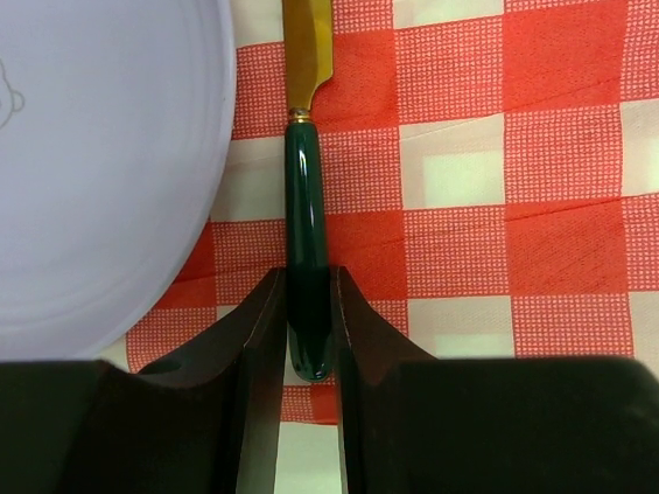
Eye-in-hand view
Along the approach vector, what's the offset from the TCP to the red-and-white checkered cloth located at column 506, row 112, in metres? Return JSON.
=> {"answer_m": 0.031}
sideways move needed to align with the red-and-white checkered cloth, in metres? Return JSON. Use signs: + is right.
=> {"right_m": 0.059}
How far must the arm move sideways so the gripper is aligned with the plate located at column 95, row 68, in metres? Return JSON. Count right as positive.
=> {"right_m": -0.069}
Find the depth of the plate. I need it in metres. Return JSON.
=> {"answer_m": 0.147}
